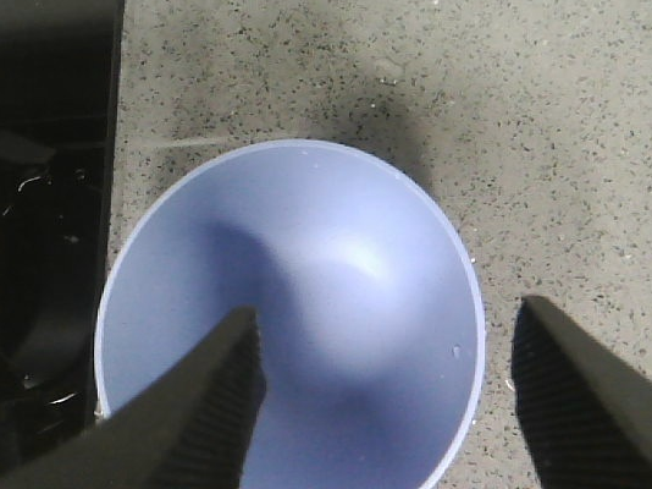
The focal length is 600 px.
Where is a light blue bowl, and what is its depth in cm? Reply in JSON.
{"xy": [305, 231], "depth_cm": 29.5}
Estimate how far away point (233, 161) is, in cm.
24.6
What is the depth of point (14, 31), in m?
0.354
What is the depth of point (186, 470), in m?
0.075
